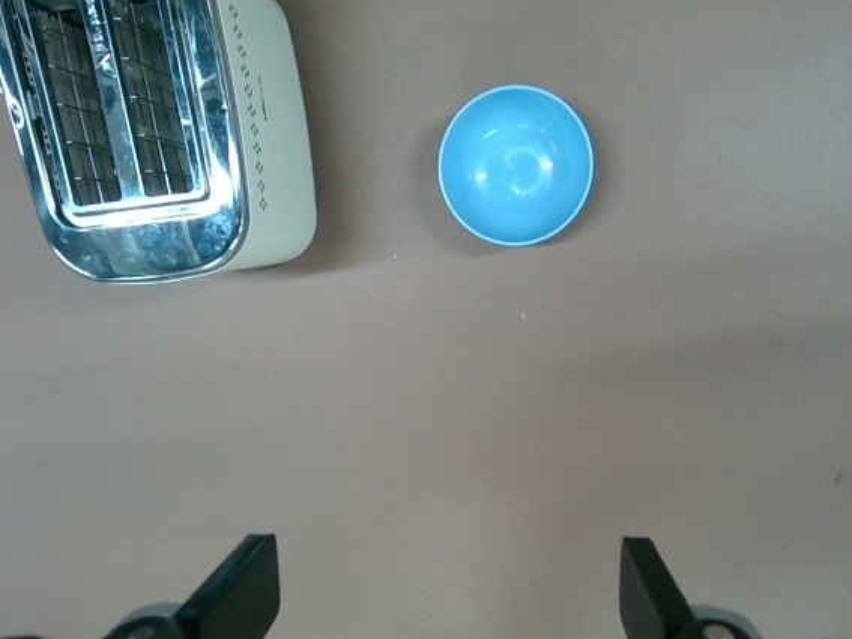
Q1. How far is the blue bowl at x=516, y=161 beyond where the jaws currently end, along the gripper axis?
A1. 39.0 centimeters

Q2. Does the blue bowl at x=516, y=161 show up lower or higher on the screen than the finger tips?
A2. higher

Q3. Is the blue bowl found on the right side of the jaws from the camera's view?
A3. yes

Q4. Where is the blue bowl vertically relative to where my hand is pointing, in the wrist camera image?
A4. up 20.4 centimeters

